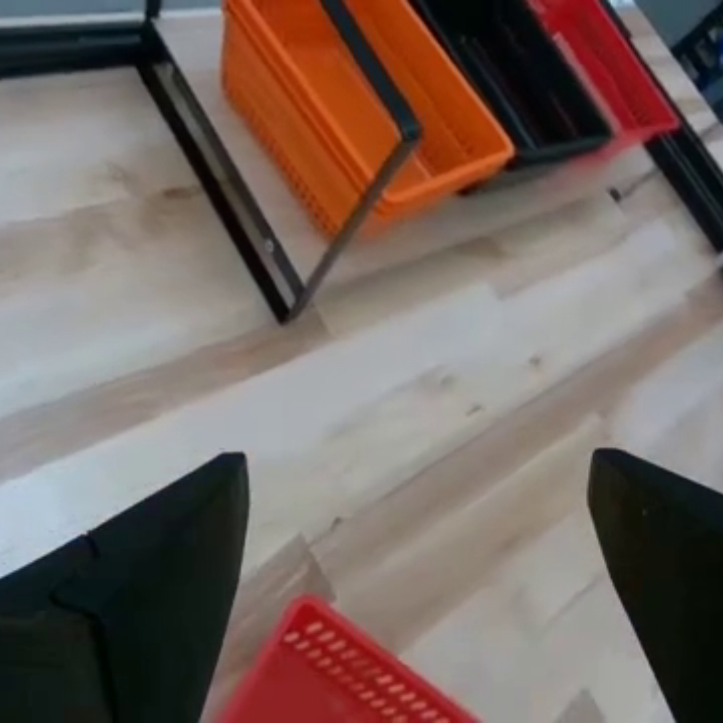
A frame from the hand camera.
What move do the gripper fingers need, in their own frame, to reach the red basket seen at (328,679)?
left by 27mm, then down by 206mm, then forward by 159mm
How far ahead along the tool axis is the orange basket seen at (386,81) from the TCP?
186mm
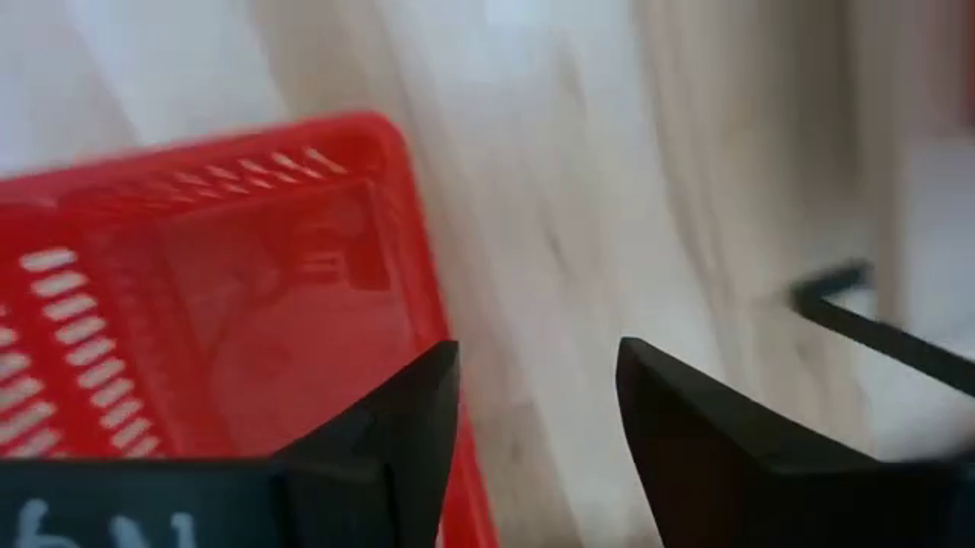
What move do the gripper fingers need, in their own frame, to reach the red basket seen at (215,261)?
left by 100mm, then up by 4mm, then forward by 57mm
